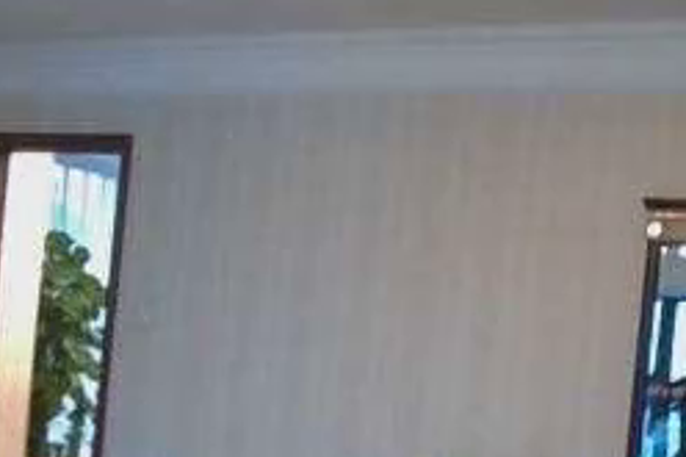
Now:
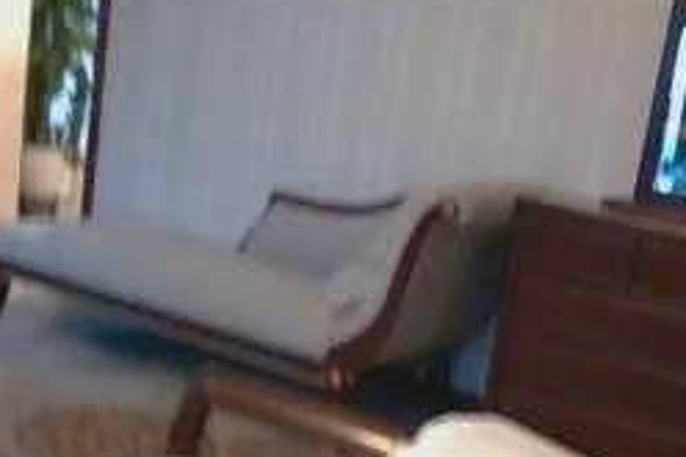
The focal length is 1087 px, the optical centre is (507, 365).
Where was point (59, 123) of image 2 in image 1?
[58, 442]
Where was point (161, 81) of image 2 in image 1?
[163, 402]
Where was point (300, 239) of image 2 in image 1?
out of view
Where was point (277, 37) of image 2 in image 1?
[273, 355]
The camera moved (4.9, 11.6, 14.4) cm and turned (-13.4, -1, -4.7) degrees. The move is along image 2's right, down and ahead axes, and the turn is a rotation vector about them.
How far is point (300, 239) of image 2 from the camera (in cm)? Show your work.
In image 1: out of view, so can't triangulate
Depth by eye ≈ 400.2 cm
